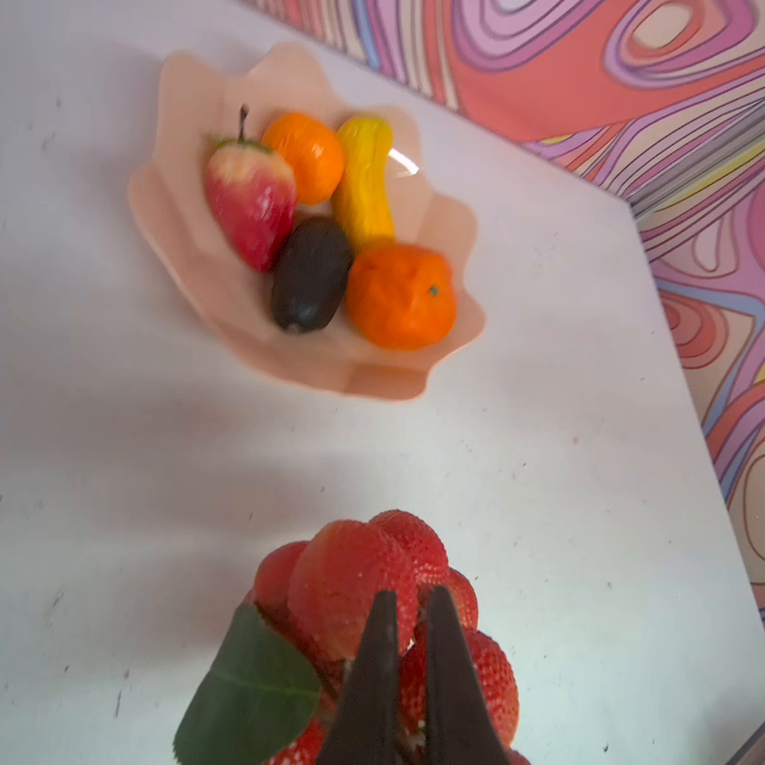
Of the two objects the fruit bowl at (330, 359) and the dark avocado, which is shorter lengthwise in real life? dark avocado
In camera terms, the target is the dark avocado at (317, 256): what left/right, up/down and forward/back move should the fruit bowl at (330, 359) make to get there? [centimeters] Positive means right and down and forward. (-0.7, -6.4, -1.2)
